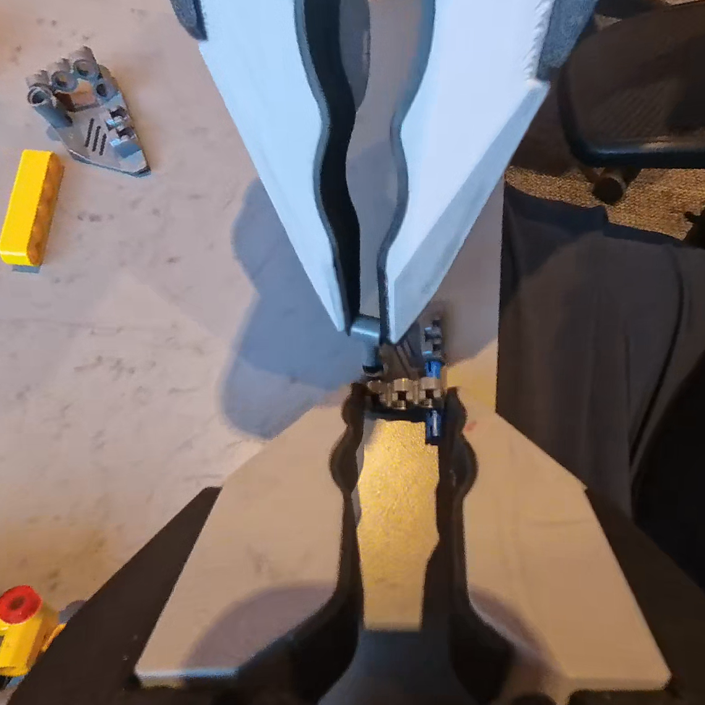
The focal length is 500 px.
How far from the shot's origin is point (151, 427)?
15.3 cm

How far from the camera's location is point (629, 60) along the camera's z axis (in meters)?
0.262

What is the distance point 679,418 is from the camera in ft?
0.749

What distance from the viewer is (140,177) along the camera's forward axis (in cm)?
18.9

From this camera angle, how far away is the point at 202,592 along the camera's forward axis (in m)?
0.072

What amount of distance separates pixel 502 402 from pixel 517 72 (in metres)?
0.168

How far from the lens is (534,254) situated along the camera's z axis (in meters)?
0.279

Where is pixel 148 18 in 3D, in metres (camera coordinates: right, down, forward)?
(-0.072, -0.117, 0.216)

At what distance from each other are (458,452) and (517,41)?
2.88 inches

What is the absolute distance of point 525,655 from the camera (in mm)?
57

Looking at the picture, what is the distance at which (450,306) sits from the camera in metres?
0.168

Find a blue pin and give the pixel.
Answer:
[435, 424]

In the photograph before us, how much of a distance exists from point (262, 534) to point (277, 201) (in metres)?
0.074

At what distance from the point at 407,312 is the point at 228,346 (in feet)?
0.212

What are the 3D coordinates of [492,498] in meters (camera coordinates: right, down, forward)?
(0.026, 0.027, 0.086)

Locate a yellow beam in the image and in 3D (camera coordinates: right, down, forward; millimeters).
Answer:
(31, 209), at (-96, -40, 174)

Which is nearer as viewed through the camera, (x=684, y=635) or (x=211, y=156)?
(x=684, y=635)
